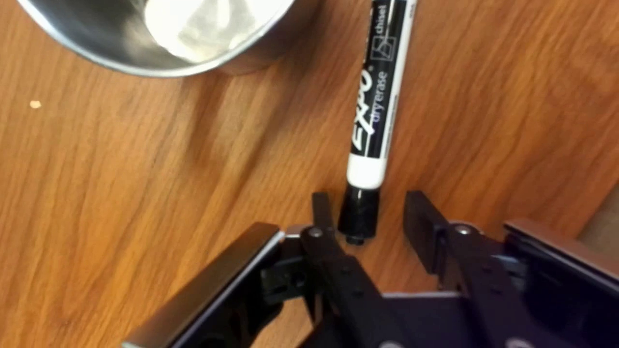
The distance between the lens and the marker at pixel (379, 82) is 146 mm.
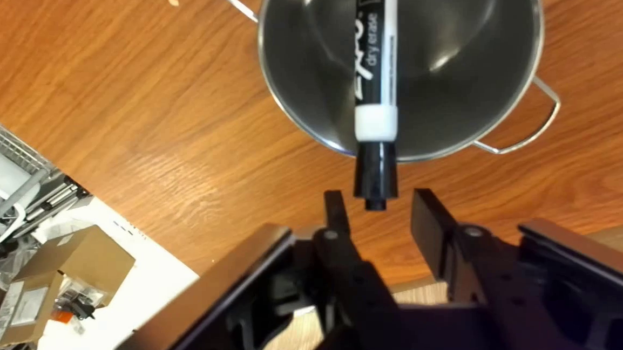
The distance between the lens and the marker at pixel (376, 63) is 140 mm.
